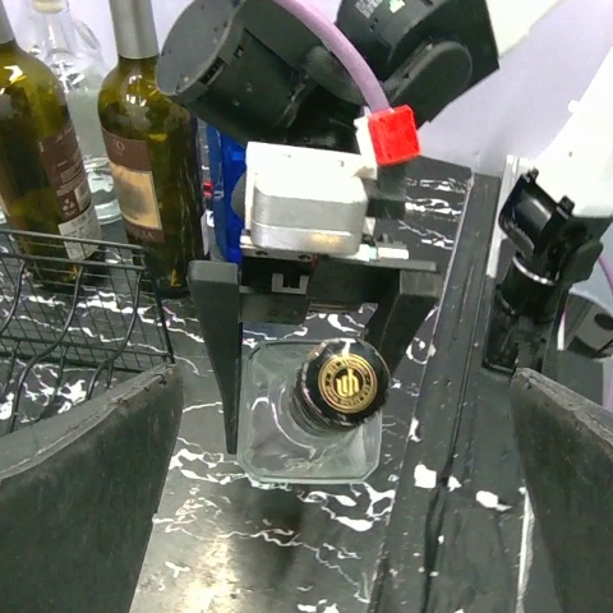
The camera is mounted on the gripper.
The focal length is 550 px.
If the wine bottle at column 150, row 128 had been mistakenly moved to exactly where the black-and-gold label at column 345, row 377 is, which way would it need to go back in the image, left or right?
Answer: left
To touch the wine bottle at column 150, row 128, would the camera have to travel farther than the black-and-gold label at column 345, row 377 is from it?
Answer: yes
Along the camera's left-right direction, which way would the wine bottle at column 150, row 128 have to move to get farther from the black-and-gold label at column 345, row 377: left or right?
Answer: left
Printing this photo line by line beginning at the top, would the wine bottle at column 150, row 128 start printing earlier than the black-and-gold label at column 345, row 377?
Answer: yes
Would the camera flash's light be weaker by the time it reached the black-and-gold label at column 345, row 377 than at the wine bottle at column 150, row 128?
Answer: no
